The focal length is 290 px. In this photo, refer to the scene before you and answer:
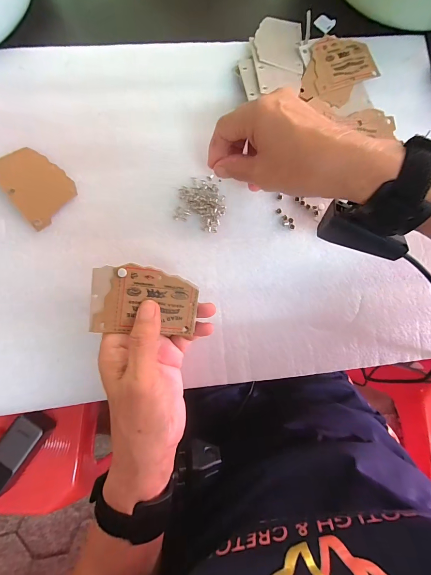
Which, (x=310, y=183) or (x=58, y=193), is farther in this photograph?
(x=58, y=193)

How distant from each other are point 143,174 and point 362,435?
37.9 cm

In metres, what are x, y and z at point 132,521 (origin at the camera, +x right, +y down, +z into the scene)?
(-0.063, 0.179, 0.218)

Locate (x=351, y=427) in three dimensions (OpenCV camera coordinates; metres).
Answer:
(0.163, 0.167, 0.341)

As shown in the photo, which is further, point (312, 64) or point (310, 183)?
point (312, 64)

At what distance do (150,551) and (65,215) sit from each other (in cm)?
31.2

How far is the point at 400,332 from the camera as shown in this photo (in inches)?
11.63

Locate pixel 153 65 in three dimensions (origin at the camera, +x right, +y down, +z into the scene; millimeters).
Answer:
(-67, -240, 309)

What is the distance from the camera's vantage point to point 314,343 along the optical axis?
0.287 meters

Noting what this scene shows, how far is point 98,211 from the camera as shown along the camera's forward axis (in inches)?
11.30

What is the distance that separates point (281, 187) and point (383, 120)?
195mm

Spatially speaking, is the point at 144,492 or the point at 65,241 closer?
the point at 144,492

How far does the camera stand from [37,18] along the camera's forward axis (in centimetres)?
33.2

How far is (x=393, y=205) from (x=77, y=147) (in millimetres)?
293

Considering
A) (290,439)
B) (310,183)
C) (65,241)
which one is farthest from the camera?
(290,439)

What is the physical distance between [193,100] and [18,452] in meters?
0.584

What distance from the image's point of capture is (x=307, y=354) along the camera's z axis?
286 mm

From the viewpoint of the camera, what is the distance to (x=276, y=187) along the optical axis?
223 mm

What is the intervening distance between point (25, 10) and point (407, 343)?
549 mm

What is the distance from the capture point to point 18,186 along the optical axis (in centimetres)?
27.3

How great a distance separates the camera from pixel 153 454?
20.8cm

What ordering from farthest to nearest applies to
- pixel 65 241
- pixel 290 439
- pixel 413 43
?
pixel 413 43
pixel 290 439
pixel 65 241

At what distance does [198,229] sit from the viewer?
0.291 m
